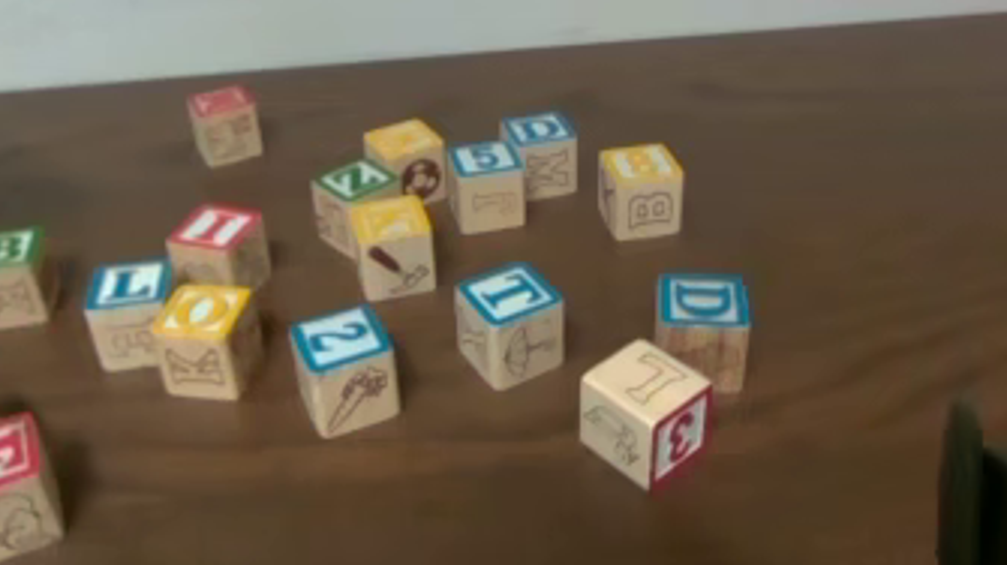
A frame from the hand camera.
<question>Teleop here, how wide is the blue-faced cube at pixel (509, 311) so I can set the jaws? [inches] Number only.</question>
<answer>1.6</answer>
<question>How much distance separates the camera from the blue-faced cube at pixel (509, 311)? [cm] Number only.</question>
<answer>34.4</answer>
